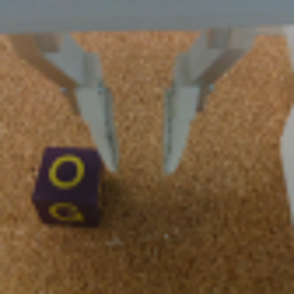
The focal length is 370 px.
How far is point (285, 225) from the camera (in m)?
0.24
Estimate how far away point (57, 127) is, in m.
0.28
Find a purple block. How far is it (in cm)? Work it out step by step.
Location: (68, 180)
Endpoints: (65, 221), (70, 147)
Apparent size = √((70 - 65)² + (221 - 147)²) = 74 px
Actual size ≈ 4.4 cm
Depth = focal length · actual size / apparent size = 370 · 4.4 / 74 = 22.0 cm
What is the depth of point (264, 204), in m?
0.25
